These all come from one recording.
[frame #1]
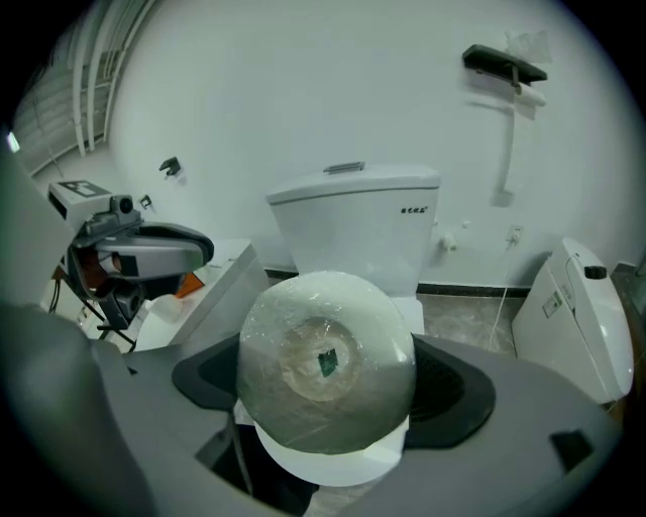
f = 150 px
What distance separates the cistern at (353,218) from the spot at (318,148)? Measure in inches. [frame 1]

16.2 inches

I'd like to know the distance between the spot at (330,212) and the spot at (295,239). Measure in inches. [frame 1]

5.0 inches

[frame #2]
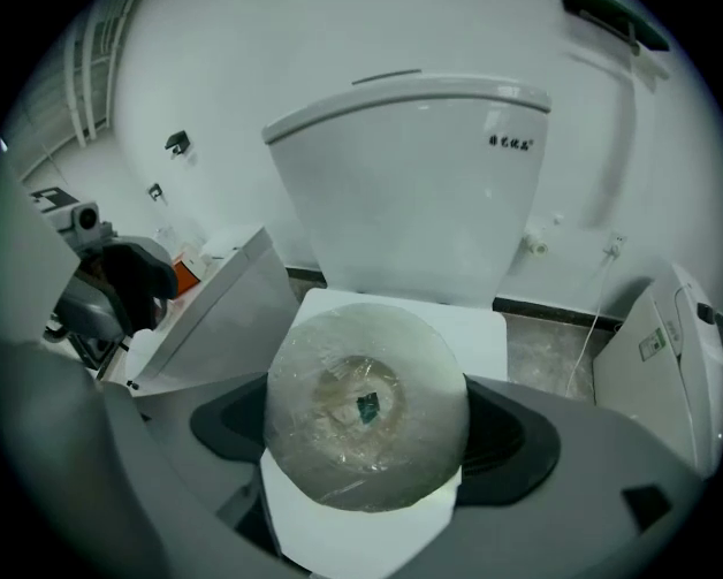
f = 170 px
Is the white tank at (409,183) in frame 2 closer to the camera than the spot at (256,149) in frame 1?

Yes

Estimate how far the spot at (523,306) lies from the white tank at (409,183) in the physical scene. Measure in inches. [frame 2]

30.7 inches

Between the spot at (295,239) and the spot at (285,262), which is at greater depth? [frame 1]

The spot at (285,262)

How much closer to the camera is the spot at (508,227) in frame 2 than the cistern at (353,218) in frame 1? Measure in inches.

4.8 inches

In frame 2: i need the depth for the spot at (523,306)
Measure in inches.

23.1 inches

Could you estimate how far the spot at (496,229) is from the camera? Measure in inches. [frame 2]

7.1 inches

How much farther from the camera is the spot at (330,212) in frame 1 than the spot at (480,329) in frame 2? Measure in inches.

3.1 inches

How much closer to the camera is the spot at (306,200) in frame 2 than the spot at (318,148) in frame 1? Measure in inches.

10.3 inches

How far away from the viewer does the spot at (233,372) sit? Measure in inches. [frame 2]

19.1 inches

